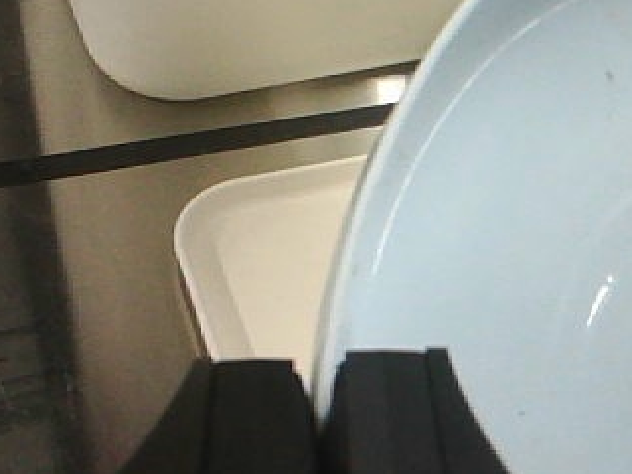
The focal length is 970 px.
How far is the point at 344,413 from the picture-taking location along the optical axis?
0.10m

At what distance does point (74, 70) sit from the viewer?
47.8cm

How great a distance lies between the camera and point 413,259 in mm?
146

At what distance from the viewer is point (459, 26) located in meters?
0.13

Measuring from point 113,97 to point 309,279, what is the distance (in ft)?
0.48

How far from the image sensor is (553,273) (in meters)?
0.16

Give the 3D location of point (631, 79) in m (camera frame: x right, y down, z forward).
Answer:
(0.054, -0.027, 0.166)

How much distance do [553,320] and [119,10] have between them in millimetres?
314

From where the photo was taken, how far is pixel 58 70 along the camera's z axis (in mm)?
478

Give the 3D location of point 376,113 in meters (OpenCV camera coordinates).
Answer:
(0.030, -0.061, 0.474)

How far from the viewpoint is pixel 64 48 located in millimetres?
491

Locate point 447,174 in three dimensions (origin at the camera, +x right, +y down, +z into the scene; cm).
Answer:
(2.0, -1.0, 15.0)

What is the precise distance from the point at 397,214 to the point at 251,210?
0.28 metres

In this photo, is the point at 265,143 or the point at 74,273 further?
the point at 265,143

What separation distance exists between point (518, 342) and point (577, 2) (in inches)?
2.25

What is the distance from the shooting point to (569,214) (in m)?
0.16

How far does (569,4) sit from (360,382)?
0.08m

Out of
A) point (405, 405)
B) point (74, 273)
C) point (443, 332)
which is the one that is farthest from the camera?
point (74, 273)

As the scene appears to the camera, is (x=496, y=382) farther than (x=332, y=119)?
No

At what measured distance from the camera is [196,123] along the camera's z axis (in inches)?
18.00

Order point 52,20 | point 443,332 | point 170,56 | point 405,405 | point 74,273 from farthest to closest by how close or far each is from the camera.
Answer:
point 52,20 > point 170,56 > point 74,273 > point 443,332 > point 405,405

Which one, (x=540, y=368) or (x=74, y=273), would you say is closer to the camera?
(x=540, y=368)

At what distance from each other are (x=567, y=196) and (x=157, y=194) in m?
0.28
